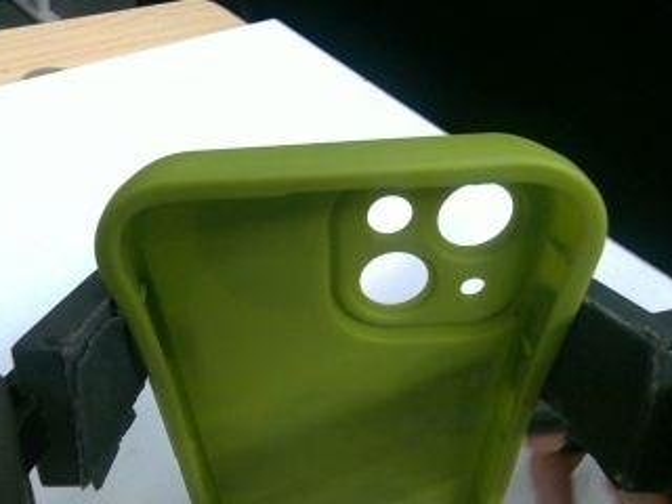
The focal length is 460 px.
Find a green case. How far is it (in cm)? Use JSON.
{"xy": [347, 391], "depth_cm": 9.2}
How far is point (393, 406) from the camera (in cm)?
9.5
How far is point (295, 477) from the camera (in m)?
0.112
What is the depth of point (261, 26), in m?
0.480
